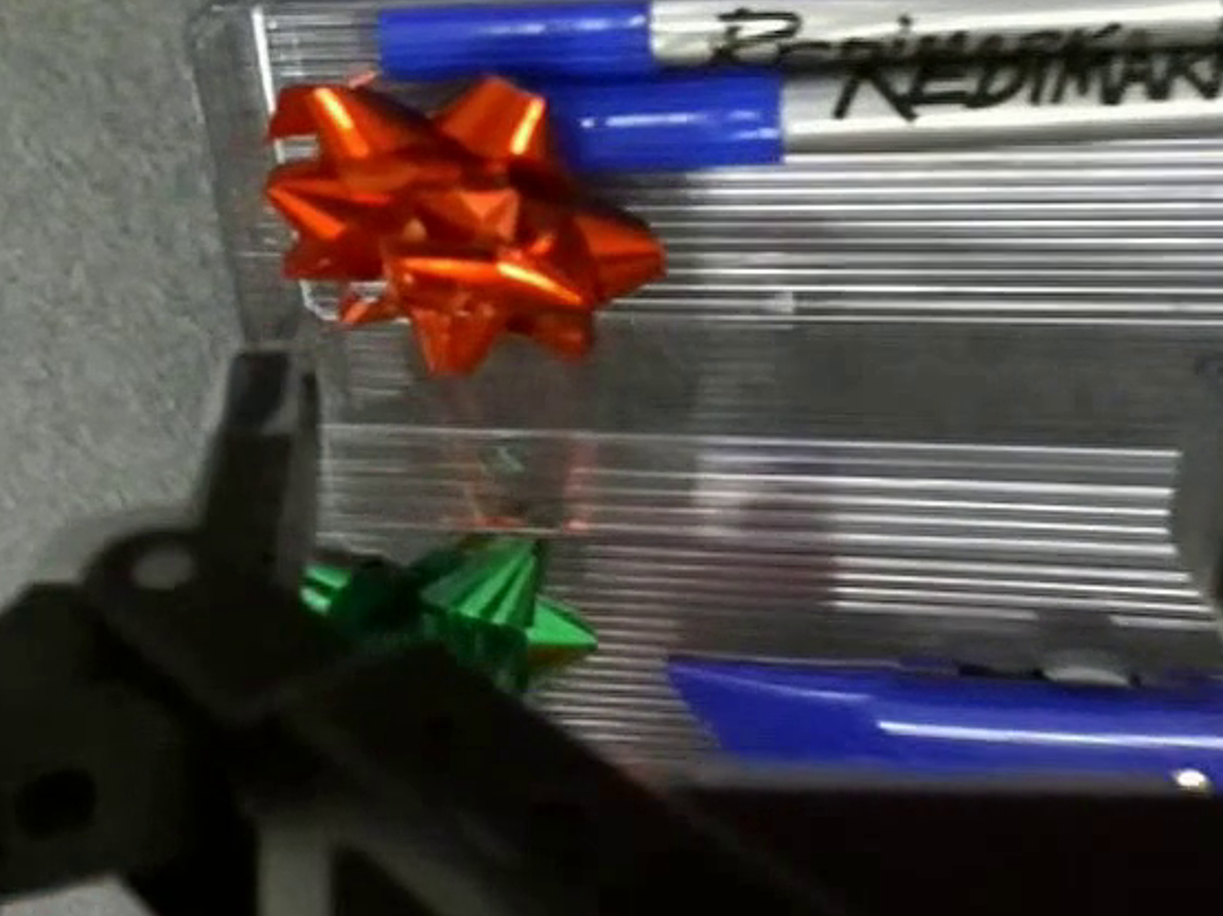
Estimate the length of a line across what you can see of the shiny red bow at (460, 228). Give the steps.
Actual size ≈ 5.8 cm
Edges: (291, 232), (642, 224)
Size in the image = sqrt((642 - 291)^2 + (232 - 224)^2) = 351 px
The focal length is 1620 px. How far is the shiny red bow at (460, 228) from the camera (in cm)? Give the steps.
Depth = focal length * actual size / size in the image = 1620 * 5.8 / 351 = 26.8 cm
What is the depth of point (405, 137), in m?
0.26
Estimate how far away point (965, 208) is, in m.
0.27
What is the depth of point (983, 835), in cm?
9.2
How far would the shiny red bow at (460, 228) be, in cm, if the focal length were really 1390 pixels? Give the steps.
Depth = focal length * actual size / size in the image = 1390 * 5.8 / 351 = 23.0 cm
